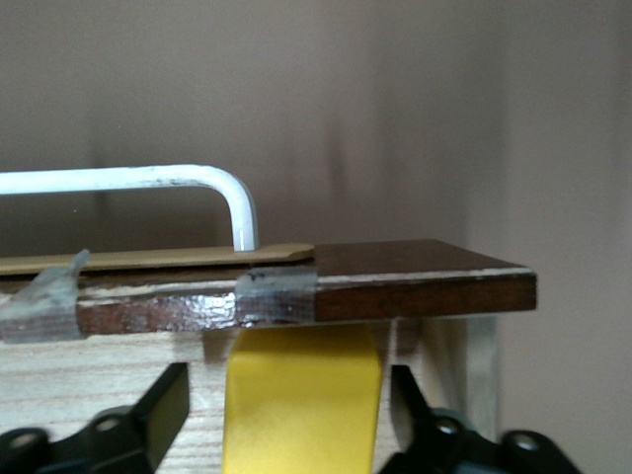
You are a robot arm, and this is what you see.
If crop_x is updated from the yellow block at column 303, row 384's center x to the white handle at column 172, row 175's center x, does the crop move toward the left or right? left
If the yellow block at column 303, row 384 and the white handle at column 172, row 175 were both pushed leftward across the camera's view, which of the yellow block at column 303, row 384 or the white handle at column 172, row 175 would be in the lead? the white handle
